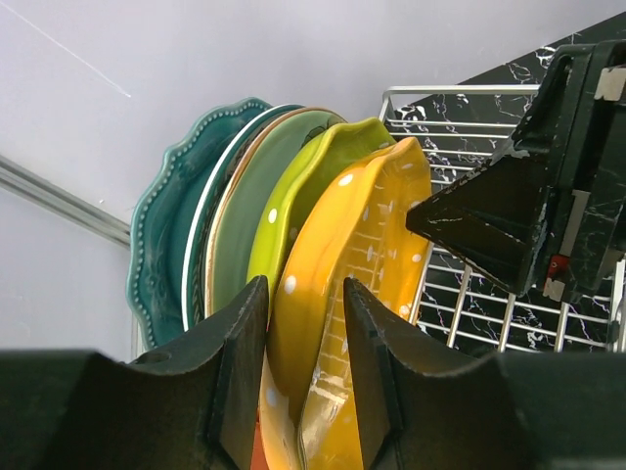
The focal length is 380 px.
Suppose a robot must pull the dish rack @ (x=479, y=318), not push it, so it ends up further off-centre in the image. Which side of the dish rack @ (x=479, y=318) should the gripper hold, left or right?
right
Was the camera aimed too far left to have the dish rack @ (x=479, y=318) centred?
yes
